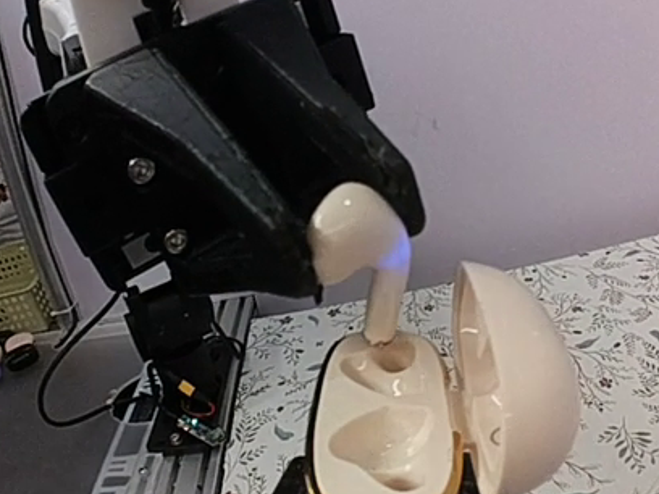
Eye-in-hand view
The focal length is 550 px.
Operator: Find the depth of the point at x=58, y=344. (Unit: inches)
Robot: 29.5 inches
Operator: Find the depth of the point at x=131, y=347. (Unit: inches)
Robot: 28.2 inches
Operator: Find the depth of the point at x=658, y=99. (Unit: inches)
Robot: 27.2 inches
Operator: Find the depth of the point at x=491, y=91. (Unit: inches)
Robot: 27.1 inches
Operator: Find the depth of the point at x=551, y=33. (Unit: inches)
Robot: 25.8 inches
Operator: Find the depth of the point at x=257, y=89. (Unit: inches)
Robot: 4.8 inches
